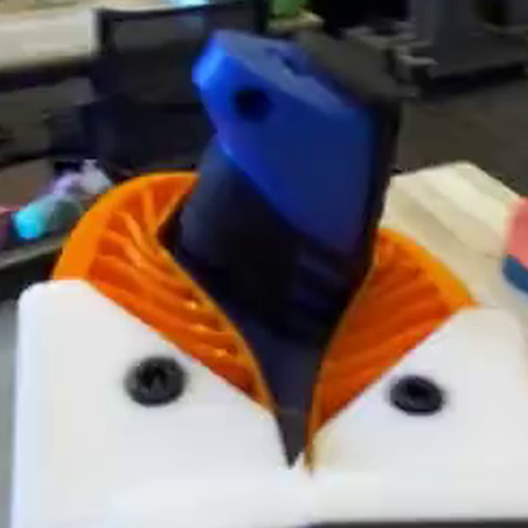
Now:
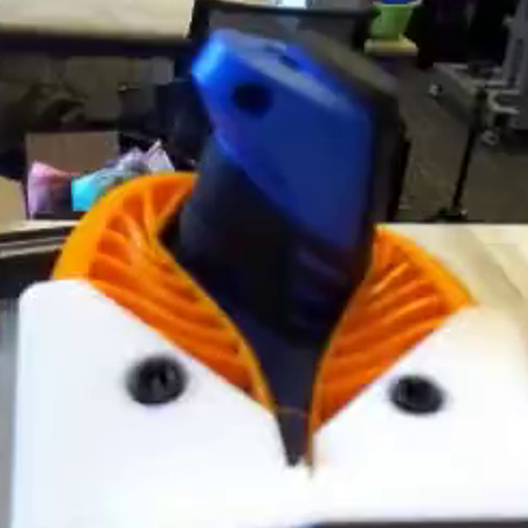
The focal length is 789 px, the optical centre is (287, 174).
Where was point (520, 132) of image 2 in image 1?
[439, 80]
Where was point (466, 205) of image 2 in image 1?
[400, 159]
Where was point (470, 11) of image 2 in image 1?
out of view
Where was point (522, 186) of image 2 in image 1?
[449, 130]
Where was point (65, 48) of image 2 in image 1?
out of view
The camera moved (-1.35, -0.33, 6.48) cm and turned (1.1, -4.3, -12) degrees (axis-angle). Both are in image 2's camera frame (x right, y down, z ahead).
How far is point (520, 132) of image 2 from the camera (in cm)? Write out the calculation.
Same point in image 1: (439, 80)
Lens distortion: small
With the camera's turn undone = (439, 80) rotated by (-1.1, 4.3, 12) degrees = (516, 134)
Parallax in x = 516 − 520 = -4 px, too small to triangulate
Depth by eye ≈ 424.3 cm
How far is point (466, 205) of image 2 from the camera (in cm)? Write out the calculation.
Same point in image 1: (400, 159)
Lens distortion: small
With the camera's turn undone = (400, 159) rotated by (-1.1, 4.3, 12) degrees = (460, 204)
Parallax in x = 460 − 466 = -6 px, too small to triangulate
Depth by eye ≈ 337.5 cm
